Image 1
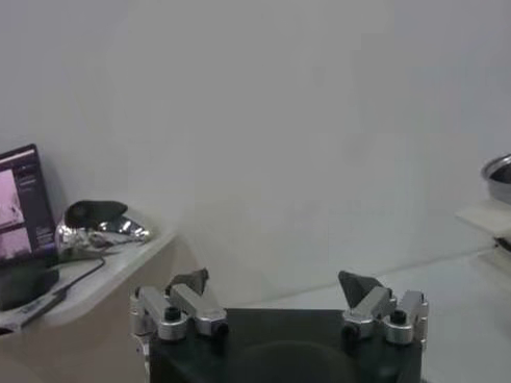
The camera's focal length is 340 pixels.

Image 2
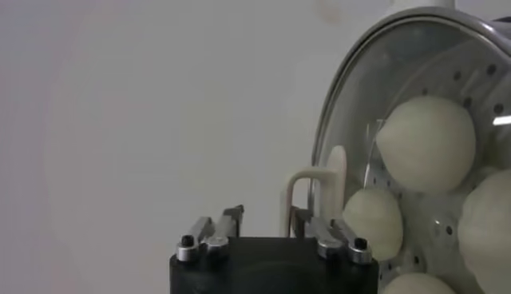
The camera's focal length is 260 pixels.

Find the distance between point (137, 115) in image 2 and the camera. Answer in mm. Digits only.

506

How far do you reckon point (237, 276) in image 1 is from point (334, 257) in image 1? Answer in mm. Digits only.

211

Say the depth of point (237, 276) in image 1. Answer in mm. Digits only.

744

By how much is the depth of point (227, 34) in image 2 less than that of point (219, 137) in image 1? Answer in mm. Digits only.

188

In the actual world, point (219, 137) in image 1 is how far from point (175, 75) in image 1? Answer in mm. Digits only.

150

